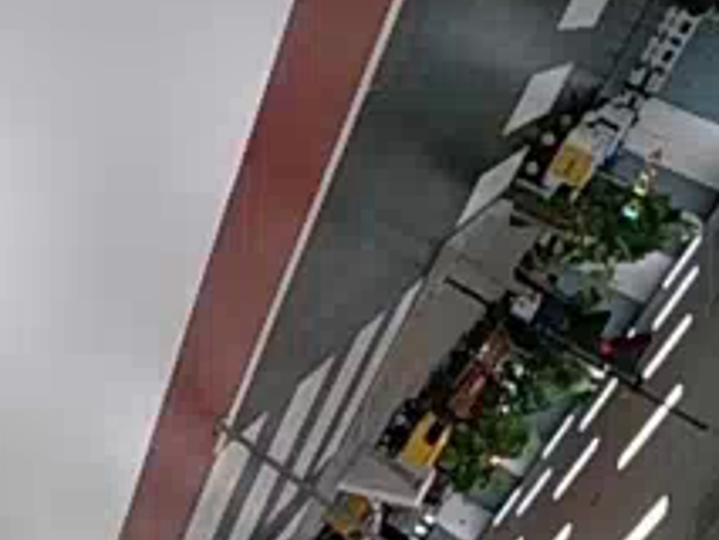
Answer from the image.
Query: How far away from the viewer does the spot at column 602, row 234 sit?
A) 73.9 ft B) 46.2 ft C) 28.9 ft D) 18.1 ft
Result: C
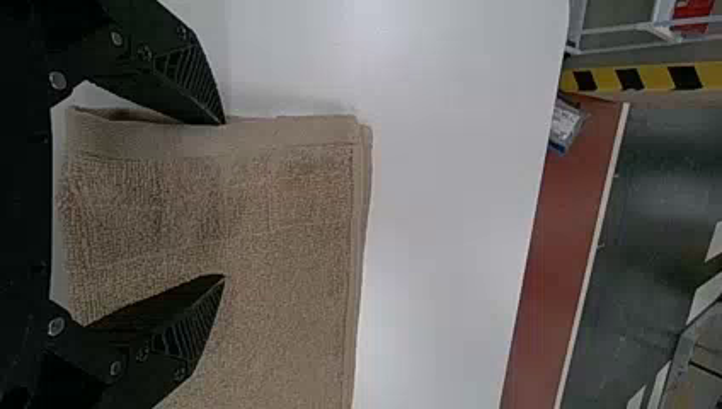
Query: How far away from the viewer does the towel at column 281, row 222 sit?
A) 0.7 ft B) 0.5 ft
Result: A
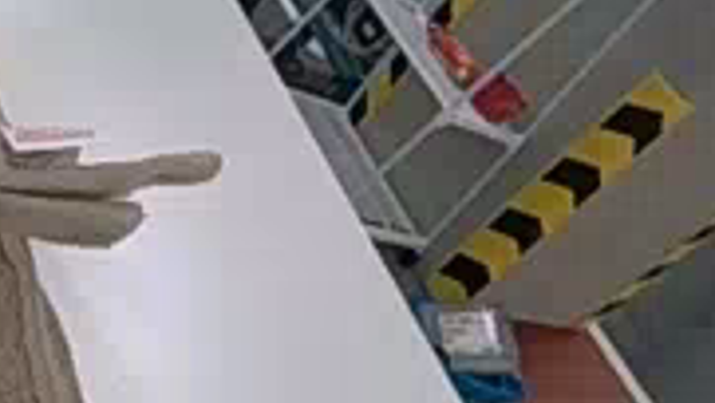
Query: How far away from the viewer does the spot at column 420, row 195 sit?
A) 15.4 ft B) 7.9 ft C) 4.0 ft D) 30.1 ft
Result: B
